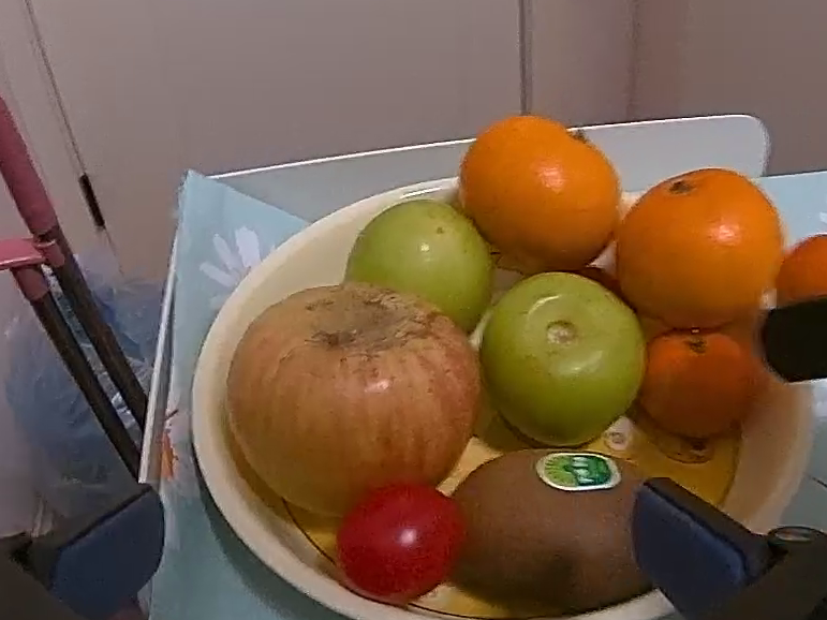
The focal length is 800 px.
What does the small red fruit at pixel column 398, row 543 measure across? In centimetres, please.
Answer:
3.0 cm
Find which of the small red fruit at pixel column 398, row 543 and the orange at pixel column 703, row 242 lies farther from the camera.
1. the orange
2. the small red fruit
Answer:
1.
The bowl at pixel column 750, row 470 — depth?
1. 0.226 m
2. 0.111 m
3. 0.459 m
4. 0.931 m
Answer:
1.
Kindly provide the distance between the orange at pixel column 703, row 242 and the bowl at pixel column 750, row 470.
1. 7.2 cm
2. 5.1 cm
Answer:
1.
